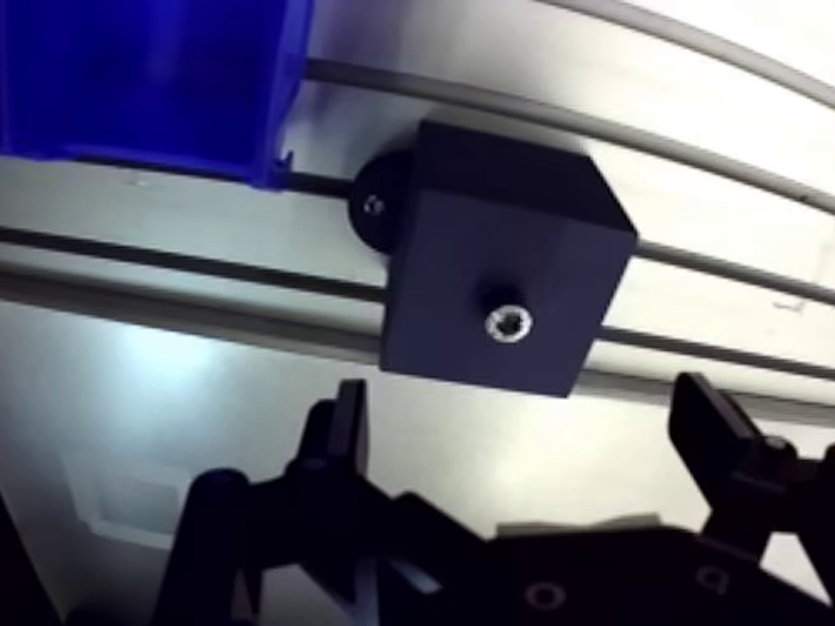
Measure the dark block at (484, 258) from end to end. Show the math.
True size: about 9.8 cm
Opposite edges: (460, 382), (509, 137)
Size in the image = sqrt((509 - 460)^2 + (382 - 137)^2) = 250 px
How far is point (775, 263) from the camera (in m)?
0.28
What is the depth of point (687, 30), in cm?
22.8
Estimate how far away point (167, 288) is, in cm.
29.7
